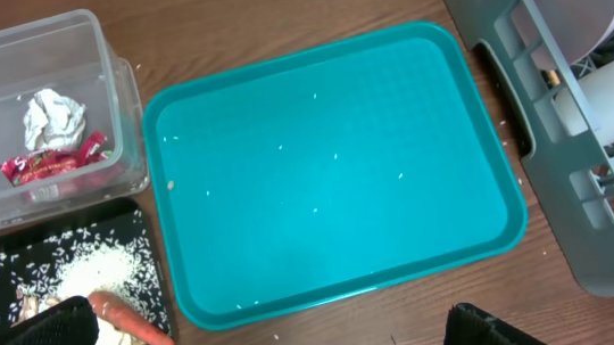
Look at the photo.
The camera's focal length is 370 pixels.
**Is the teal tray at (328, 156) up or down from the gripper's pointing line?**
You'd move down.

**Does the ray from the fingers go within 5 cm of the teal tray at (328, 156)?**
No

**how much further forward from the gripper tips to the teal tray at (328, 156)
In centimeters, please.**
35.4 cm in the pointing direction.

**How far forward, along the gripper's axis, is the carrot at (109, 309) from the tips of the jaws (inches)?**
The carrot at (109, 309) is 9.0 in ahead.

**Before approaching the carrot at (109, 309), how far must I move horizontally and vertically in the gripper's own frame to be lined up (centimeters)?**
It's 17.7 cm left and 22.3 cm down in the gripper's frame.

